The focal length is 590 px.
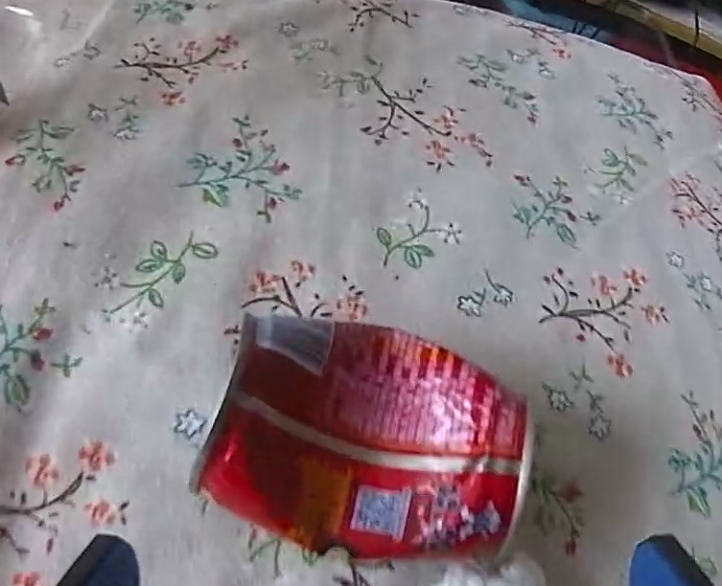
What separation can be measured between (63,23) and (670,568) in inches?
12.84

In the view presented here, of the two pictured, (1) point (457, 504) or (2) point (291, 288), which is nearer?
(1) point (457, 504)

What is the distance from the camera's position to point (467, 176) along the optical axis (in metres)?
0.243

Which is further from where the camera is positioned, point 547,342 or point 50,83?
point 50,83

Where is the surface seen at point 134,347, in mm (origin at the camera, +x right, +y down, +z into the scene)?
(-72, 16, 178)

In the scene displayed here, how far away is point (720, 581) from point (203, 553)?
0.181 metres

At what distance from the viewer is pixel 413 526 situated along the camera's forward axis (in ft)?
0.437

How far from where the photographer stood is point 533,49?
0.309 metres

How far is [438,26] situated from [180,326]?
22.0 cm

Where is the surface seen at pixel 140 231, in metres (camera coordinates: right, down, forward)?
(-0.078, -0.024, 0.201)

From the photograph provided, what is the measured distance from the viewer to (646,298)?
228 millimetres

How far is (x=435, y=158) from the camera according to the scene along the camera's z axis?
245mm

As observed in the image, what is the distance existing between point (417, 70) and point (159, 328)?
7.00 inches

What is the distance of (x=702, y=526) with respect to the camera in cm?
17.8

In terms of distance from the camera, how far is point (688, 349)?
8.60 inches

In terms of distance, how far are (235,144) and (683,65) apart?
841mm

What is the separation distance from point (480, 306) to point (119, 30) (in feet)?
0.715

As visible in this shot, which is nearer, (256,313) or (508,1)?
(256,313)

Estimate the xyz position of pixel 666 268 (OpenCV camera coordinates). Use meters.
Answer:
(0.136, -0.015, 0.240)

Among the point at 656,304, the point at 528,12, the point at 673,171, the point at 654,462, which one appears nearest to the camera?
the point at 654,462

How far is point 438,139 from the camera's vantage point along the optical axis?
25.2 centimetres

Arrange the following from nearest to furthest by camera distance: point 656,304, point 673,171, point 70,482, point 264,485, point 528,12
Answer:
point 264,485 < point 70,482 < point 656,304 < point 673,171 < point 528,12

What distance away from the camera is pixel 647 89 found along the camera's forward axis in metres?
0.314
